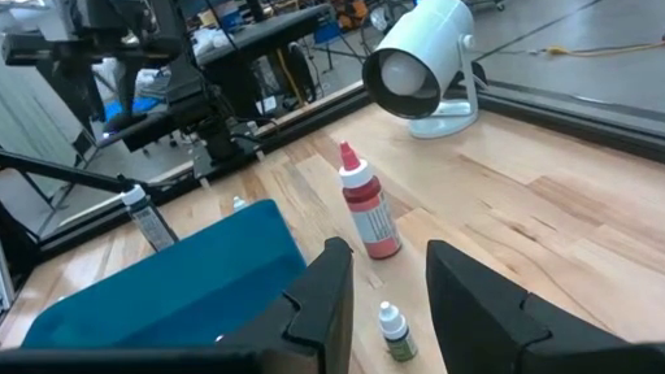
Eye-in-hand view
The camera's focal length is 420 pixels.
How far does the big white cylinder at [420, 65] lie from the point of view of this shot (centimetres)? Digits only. 52.1
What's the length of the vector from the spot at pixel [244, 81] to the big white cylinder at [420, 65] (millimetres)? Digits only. 912
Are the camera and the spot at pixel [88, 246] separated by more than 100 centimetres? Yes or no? no
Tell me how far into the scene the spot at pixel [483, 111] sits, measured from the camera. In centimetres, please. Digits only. 59.5
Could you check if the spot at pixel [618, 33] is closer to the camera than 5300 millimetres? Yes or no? yes
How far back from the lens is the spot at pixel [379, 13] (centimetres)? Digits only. 403.5
